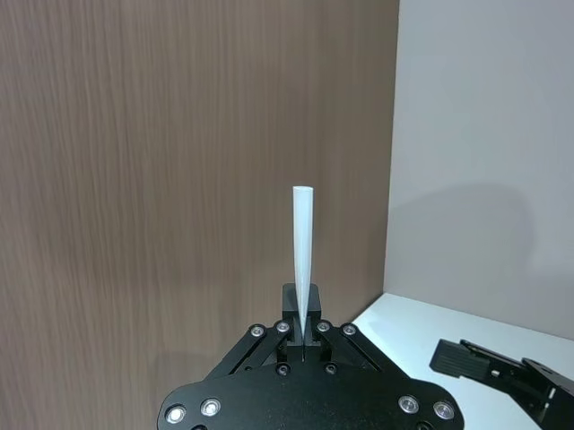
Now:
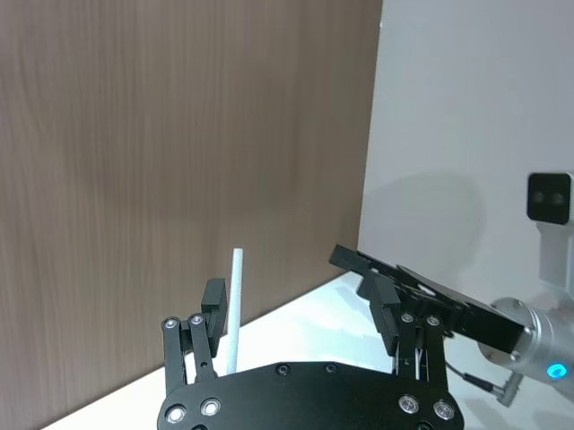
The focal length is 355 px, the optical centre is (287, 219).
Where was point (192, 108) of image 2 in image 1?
[205, 144]
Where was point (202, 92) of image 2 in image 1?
[216, 122]
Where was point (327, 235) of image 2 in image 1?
[357, 268]
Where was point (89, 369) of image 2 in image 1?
out of view
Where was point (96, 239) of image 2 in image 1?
[87, 337]
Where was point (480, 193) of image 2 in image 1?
[532, 212]
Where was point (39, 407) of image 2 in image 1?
out of view
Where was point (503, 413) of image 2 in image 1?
out of view
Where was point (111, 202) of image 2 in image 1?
[106, 283]
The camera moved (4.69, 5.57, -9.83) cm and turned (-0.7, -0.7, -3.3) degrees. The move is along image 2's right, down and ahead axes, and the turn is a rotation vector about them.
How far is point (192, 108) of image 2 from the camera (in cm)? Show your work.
Same point in image 1: (205, 144)
Lens distortion: small
Corrected for the turn = (205, 144) rotated by (0.7, 0.7, 3.3) degrees = (214, 135)
Disparity in y = 135 - 108 = 27 px
Pixels from centre = 135 - 219 = -84 px
Depth = (focal length * move down - pixels from centre * move ahead) / disparity = (355 * 5.57 - (-84) * (-9.83)) / 27 = (1977.35 - 825.72) / 27 = 1151.63 / 27 = 42.7 cm
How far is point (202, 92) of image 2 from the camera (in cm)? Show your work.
Same point in image 1: (216, 122)
Lens distortion: small
Corrected for the turn = (216, 122) rotated by (0.7, 0.7, 3.3) degrees = (226, 114)
Disparity in x = 226 - 202 = 24 px
Pixels from centre = 226 - 287 = -61 px
Depth = (focal length * move right - pixels from centre * move ahead) / disparity = (355 * 4.69 - (-61) * (-9.83)) / 24 = (1664.95 - 599.63) / 24 = 1065.32 / 24 = 44.4 cm
